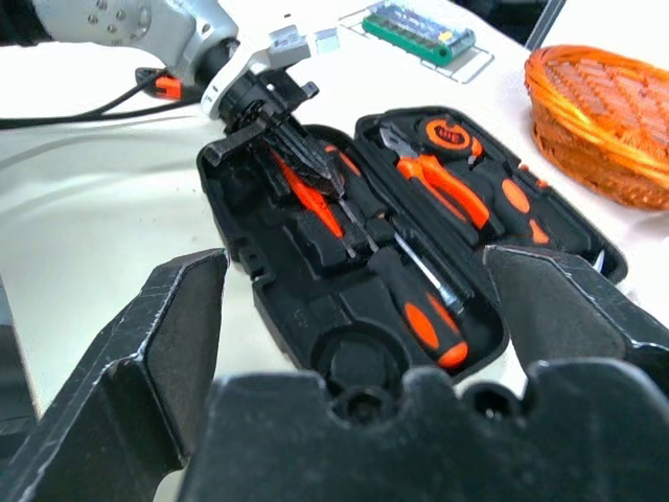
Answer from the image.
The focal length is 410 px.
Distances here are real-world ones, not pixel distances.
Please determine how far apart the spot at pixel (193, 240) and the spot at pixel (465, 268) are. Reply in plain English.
Best guess: 19.3 cm.
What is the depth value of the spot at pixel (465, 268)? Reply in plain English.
29.3 cm or so.
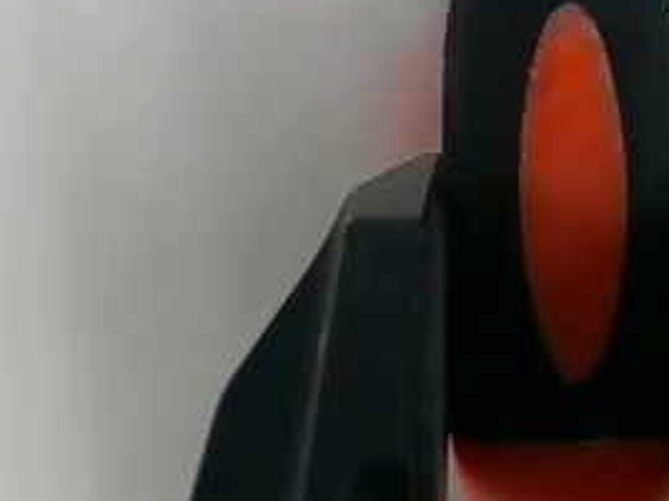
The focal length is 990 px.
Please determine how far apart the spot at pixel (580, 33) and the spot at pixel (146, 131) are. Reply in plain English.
Best guess: 9.6 cm.
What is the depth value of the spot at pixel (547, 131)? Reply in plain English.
7.7 cm or so.
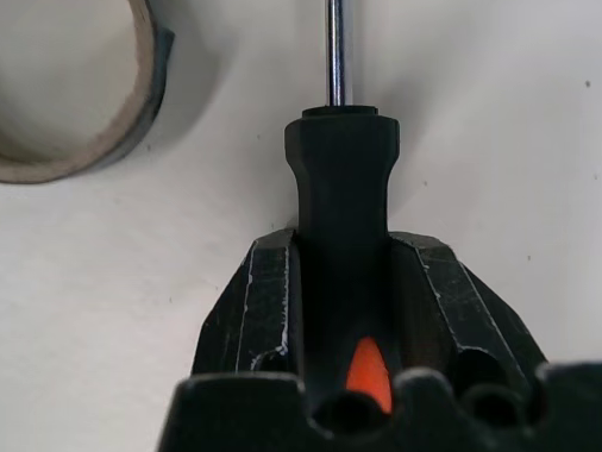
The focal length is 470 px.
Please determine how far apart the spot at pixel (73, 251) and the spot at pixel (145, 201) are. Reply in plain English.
Best guess: 2.0 cm.
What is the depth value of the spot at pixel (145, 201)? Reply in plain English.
10.4 cm or so.
